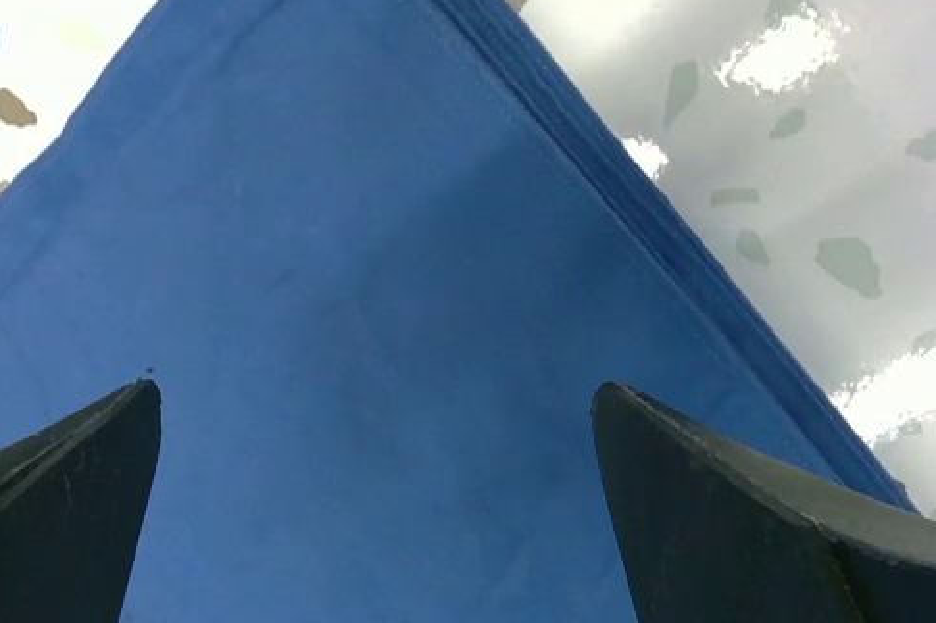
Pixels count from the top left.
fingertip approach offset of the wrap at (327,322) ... 0.059 m
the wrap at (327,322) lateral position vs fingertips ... Left: 0.015 m
